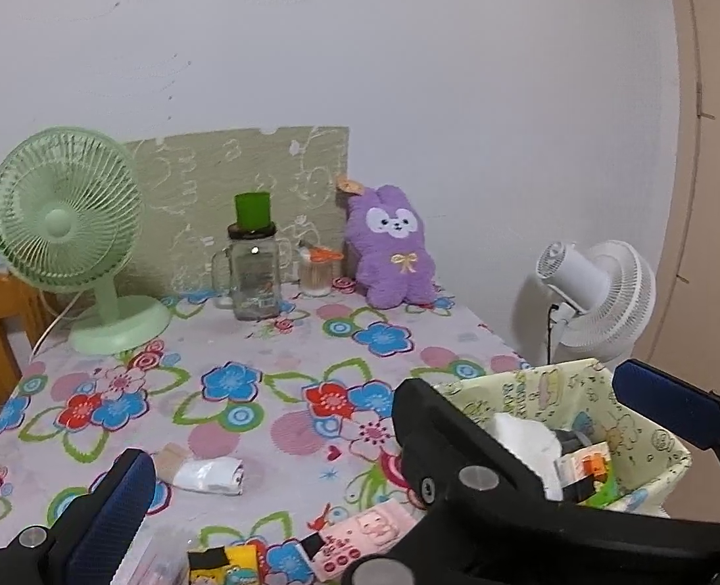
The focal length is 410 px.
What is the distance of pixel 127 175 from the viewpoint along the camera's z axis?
0.40m

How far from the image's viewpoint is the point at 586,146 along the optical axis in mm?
843

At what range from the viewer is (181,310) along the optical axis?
61.6 centimetres

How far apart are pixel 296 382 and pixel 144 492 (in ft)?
1.22

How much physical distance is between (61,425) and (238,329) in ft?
0.93

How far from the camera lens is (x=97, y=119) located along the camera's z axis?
1.689 ft

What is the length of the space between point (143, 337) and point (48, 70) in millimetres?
492

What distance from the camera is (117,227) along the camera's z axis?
1.349 feet

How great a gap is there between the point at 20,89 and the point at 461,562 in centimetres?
78.9

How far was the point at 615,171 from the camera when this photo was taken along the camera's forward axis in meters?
0.90

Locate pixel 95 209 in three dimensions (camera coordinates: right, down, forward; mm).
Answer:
(-295, -105, 385)

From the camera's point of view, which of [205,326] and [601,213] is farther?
[601,213]

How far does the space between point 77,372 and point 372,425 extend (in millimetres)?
394

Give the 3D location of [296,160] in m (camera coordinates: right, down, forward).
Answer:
(-0.102, -0.228, 0.664)

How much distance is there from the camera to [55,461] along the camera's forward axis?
0.30 metres

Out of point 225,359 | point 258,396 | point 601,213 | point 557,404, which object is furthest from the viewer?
point 601,213

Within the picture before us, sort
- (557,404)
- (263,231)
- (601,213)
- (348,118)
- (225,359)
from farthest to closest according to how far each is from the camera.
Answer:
(601,213) > (348,118) > (263,231) > (225,359) > (557,404)

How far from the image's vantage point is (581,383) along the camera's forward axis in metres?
0.35

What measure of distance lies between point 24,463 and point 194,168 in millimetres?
508

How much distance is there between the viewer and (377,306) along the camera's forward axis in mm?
646

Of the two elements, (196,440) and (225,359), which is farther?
(225,359)

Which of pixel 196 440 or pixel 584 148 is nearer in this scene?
pixel 196 440

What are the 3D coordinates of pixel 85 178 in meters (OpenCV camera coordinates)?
(-0.298, -0.139, 0.365)
